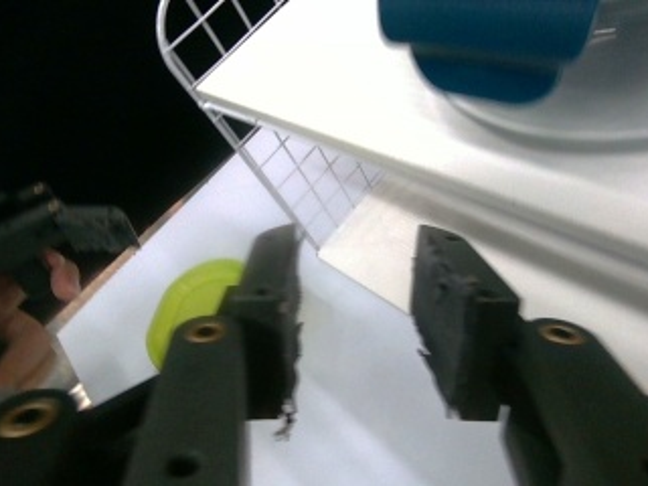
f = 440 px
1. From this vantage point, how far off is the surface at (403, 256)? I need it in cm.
roughly 36.3 centimeters
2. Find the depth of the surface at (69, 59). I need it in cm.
roughly 66.4 centimeters
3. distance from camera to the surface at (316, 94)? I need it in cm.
roughly 20.7 centimeters
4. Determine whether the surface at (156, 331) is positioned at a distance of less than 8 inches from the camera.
nope
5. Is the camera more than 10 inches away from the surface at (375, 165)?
nope
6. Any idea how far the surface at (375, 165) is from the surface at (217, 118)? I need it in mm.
roughly 151 millimeters
